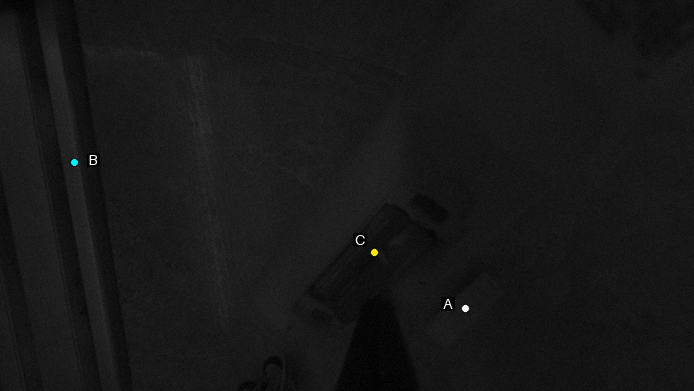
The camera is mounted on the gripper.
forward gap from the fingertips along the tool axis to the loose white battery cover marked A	8.2 cm
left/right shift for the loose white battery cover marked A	Right by 6.7 cm
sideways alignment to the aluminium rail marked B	Left by 17.5 cm
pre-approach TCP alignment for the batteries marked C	Right by 0.0 cm and up by 2.5 cm
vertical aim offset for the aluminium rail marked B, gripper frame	Up by 0.7 cm
